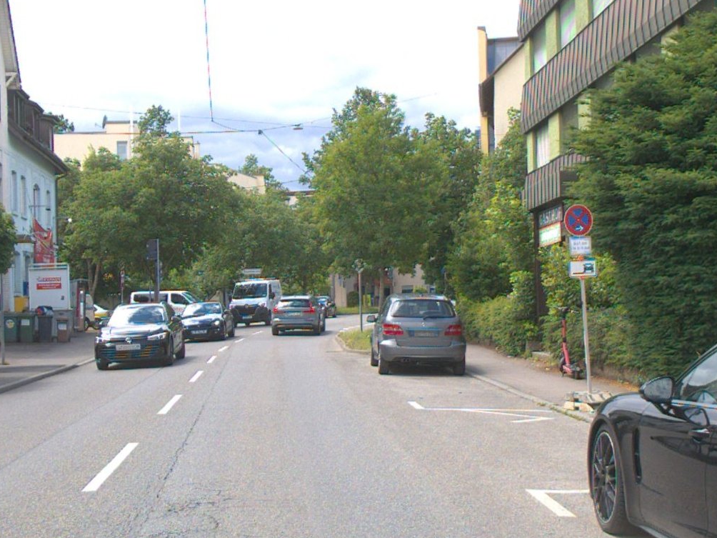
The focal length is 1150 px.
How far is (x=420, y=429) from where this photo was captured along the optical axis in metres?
13.0

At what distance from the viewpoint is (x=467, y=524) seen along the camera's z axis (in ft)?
25.0

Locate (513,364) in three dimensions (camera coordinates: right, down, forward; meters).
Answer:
(3.28, 1.92, 24.59)

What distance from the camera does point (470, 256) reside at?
34141mm

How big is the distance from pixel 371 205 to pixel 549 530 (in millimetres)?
26922

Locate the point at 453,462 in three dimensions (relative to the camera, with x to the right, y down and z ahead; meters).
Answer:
(0.85, 1.66, 10.41)

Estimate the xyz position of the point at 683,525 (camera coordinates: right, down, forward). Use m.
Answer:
(1.82, 1.38, 6.59)

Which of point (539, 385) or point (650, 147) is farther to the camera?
point (539, 385)

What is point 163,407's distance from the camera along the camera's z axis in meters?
15.5

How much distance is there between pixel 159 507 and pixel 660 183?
9586 millimetres

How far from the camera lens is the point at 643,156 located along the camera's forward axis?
53.6ft

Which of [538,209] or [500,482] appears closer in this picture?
[500,482]

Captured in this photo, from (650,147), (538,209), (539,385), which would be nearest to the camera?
(650,147)

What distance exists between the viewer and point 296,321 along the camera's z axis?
4332 cm

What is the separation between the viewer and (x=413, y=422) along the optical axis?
45.5 ft

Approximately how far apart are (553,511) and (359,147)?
86.4ft

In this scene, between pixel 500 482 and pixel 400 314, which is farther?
pixel 400 314

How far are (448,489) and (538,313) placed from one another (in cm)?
1901

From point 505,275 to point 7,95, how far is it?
851 inches

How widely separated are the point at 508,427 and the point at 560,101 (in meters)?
21.7

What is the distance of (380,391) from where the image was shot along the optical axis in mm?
18161

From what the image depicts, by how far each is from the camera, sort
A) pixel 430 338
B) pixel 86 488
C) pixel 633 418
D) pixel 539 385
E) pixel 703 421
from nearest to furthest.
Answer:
pixel 703 421 → pixel 633 418 → pixel 86 488 → pixel 539 385 → pixel 430 338

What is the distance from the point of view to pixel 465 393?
18.3 meters
